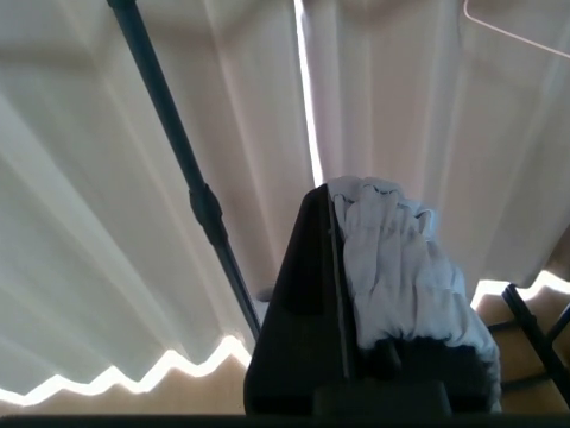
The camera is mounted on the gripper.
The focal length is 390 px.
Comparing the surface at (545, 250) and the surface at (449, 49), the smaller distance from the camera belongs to the surface at (449, 49).
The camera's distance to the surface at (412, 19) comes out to 519 mm.
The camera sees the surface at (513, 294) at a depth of 1153 mm.
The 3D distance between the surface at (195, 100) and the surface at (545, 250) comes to 981 mm.
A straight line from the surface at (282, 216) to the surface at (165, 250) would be 244 mm long.
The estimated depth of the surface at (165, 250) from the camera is 808 mm.
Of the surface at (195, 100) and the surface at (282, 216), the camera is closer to the surface at (195, 100).
